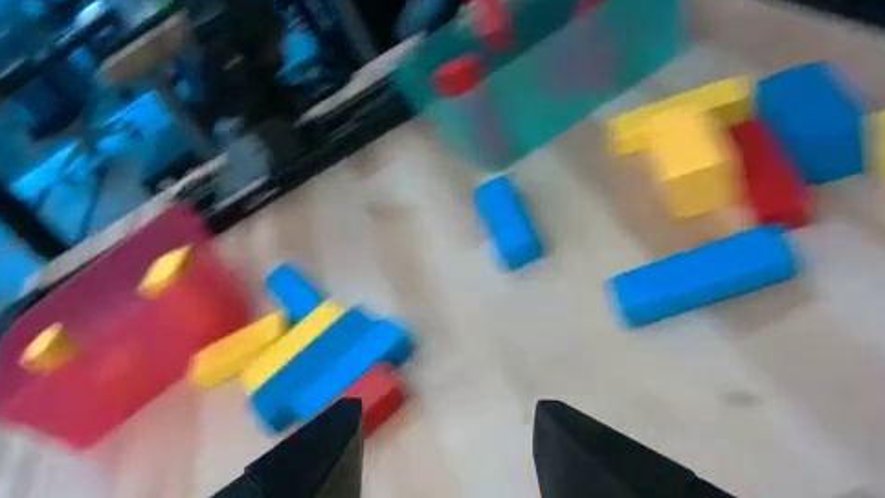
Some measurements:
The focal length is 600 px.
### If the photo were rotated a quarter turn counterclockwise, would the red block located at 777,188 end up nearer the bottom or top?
Top.

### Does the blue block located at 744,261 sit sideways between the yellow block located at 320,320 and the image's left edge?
No.

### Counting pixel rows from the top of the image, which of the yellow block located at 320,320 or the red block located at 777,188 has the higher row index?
The yellow block.

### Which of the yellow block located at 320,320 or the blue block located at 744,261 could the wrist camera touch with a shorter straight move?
The blue block.

